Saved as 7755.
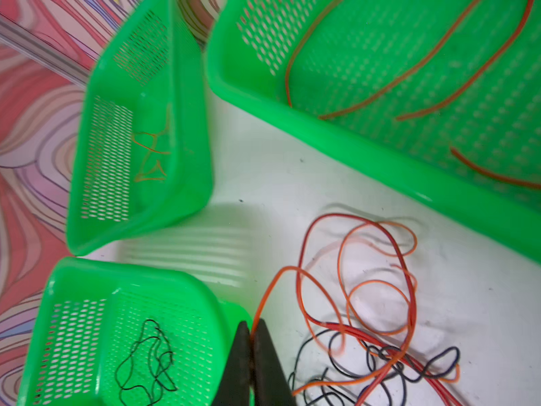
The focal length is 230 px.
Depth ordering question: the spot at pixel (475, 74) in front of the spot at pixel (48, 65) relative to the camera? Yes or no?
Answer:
Yes.
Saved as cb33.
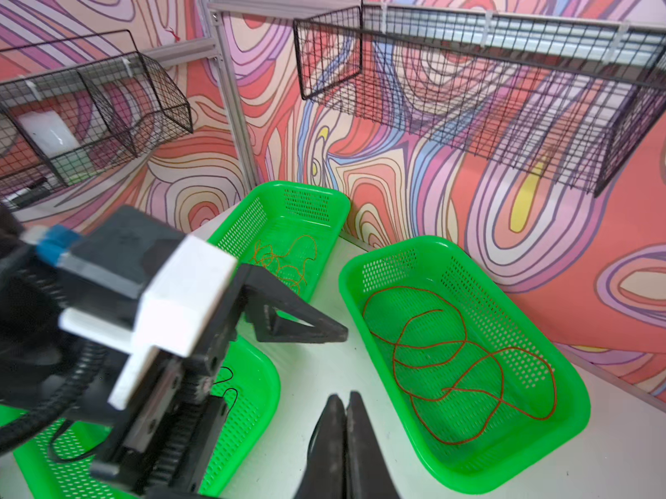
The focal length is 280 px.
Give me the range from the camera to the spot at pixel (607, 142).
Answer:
35.7 cm.
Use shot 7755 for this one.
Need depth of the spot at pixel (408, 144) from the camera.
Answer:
20.5 cm.
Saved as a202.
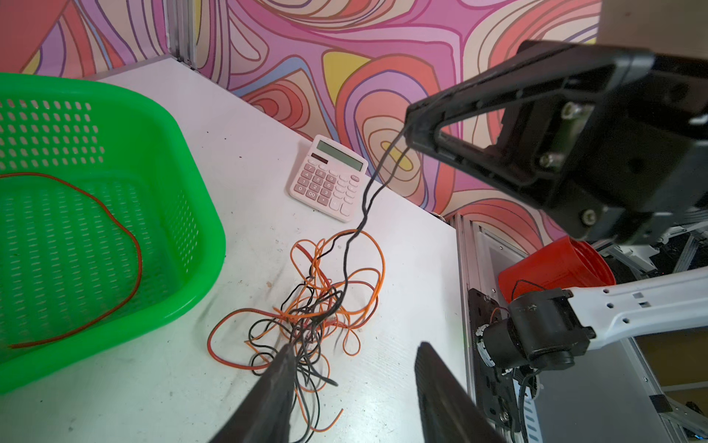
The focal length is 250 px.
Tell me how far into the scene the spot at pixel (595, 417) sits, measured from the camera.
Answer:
44.0 cm.
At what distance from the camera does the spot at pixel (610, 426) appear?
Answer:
44.2 cm.
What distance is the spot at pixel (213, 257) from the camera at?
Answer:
21.9 cm.
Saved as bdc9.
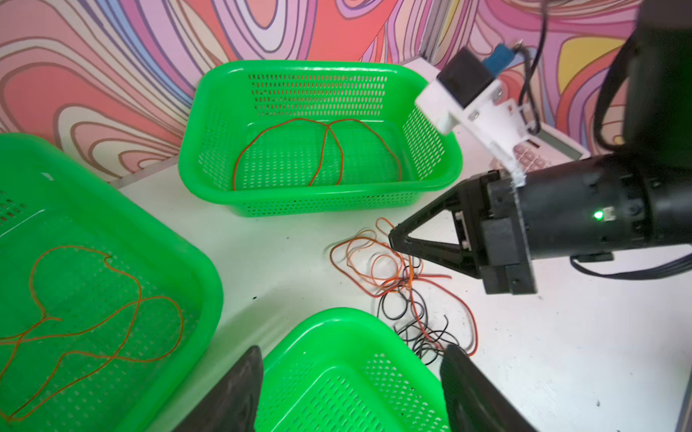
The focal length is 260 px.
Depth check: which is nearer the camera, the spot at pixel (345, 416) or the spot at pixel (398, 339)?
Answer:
The spot at pixel (398, 339).
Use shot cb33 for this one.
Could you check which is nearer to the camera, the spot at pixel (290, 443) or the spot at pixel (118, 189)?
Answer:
The spot at pixel (290, 443).
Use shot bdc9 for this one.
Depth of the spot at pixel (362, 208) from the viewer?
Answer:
40.5 cm.
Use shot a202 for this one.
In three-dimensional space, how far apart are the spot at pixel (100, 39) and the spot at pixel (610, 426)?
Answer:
107.5 cm.
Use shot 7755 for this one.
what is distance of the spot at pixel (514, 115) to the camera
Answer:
17.8 cm.
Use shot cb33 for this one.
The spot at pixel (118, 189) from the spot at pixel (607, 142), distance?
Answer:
92.1 cm.
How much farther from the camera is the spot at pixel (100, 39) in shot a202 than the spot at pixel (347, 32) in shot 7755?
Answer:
14.7 cm.
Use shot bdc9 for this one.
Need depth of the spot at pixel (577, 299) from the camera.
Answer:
36.9 cm.
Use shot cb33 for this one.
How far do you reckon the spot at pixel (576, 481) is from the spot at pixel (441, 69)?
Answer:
60.6 cm.
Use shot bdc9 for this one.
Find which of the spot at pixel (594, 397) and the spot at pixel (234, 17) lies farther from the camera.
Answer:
The spot at pixel (234, 17).
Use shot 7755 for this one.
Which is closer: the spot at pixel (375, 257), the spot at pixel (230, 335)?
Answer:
The spot at pixel (230, 335).
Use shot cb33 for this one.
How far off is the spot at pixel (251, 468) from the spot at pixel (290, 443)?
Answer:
6.1 cm.
